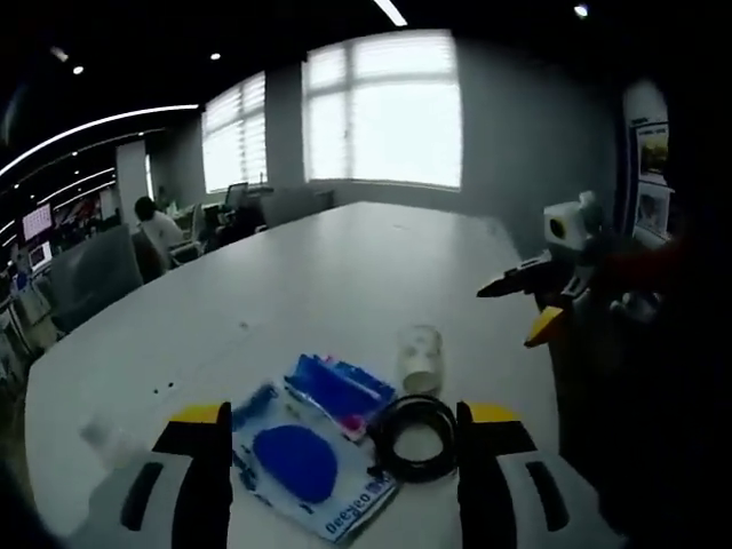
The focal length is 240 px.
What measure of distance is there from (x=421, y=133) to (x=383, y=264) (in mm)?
1855

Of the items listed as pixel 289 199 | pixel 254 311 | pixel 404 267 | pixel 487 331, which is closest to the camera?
pixel 487 331

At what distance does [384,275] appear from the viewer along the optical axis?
0.640 metres

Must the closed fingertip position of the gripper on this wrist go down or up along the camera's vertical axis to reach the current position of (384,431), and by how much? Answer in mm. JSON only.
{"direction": "down", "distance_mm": 124}

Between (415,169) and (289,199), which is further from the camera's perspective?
(289,199)

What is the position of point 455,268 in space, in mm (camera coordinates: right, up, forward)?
(287, 61, 665)

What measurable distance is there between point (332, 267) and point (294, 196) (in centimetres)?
215.8

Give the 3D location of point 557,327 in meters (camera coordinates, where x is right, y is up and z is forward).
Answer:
(0.211, -0.040, 0.189)

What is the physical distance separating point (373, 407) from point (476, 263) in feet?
1.912

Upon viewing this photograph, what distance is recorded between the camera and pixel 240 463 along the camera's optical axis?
219mm

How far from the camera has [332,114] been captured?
7.077ft

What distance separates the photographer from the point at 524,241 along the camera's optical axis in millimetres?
1677

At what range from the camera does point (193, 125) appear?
301.3 centimetres

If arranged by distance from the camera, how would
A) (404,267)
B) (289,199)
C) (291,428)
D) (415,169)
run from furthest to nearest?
1. (289,199)
2. (415,169)
3. (404,267)
4. (291,428)

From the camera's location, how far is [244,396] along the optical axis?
321 mm

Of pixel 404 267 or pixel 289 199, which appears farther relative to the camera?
pixel 289 199

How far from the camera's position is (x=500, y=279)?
0.902 feet

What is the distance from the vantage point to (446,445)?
0.789 ft

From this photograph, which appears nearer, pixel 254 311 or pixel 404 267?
pixel 254 311

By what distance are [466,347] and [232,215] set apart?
282.7 cm

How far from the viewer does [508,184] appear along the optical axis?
1571 mm

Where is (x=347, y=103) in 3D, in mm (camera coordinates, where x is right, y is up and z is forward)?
(-104, 1953, 2006)

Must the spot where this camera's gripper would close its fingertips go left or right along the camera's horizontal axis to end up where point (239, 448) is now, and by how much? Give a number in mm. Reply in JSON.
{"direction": "left", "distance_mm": 148}

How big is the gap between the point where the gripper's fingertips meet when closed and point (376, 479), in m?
0.186

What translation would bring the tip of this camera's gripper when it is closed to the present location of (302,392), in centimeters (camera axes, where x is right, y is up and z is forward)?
(-7.3, -9.2, 18.4)

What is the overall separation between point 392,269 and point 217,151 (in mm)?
4142

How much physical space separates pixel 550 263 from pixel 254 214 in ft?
9.127
